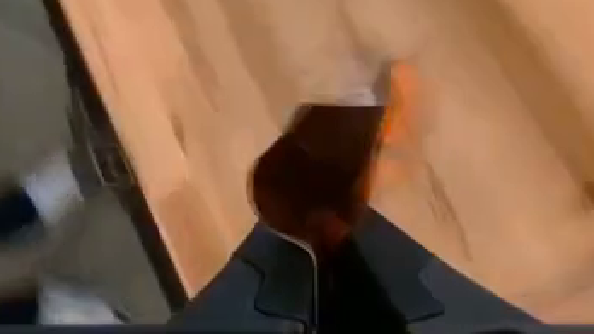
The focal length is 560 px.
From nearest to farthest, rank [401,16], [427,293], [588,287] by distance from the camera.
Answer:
[427,293], [588,287], [401,16]

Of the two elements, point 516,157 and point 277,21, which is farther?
point 277,21

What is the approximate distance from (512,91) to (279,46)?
7.47 inches

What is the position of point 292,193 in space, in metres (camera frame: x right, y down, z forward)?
(-0.001, 0.004, 0.079)

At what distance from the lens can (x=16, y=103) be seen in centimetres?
139.9

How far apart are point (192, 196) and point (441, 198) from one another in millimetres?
209

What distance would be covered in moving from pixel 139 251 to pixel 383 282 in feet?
1.506

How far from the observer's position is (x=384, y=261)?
75 millimetres

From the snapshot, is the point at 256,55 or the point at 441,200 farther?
the point at 256,55

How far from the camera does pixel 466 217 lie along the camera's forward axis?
1.409ft

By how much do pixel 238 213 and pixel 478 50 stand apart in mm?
235

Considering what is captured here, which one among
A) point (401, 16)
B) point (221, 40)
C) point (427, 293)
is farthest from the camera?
point (221, 40)

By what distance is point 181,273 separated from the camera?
48.6 centimetres

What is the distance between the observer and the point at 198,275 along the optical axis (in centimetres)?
48.1

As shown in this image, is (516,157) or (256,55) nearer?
(516,157)

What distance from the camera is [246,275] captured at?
0.228ft

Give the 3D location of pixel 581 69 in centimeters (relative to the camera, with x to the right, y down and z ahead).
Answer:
(20.8, -7.3, 41.1)

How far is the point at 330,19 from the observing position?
459 millimetres

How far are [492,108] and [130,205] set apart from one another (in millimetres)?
319

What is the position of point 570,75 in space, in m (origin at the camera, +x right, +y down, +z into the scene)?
(0.201, -0.068, 0.413)

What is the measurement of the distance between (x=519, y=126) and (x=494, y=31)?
7.6cm

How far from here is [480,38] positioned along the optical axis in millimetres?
429

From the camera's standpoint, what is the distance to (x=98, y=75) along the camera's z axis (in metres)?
0.513
